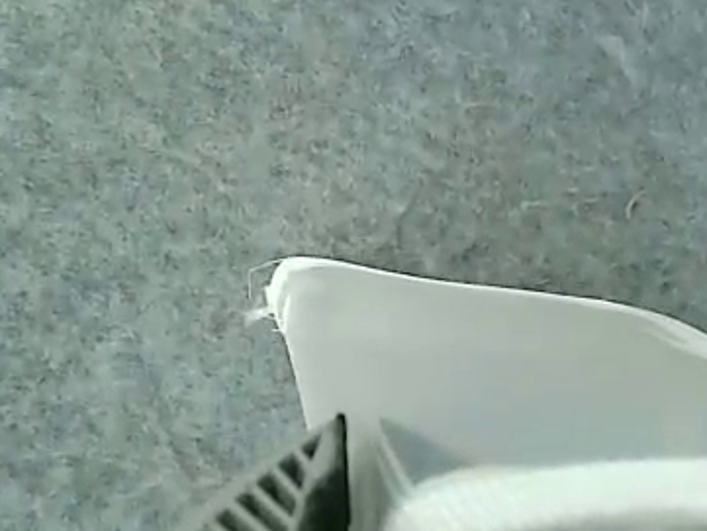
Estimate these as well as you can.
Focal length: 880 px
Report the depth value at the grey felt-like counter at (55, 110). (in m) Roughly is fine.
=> Roughly 0.30 m from the viewpoint.
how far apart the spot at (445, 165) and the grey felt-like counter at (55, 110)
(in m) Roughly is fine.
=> approx 0.13 m
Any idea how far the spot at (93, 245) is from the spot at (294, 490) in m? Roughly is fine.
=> 0.19 m or so.
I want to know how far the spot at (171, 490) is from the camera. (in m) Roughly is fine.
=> Its depth is about 0.27 m.
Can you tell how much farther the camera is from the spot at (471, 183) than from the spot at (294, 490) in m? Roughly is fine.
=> Around 0.20 m deeper.
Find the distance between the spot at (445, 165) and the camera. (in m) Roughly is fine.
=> I'd estimate 0.31 m.
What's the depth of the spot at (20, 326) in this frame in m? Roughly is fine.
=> The depth is 0.28 m.
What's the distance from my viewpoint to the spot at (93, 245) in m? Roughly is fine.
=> About 0.29 m.
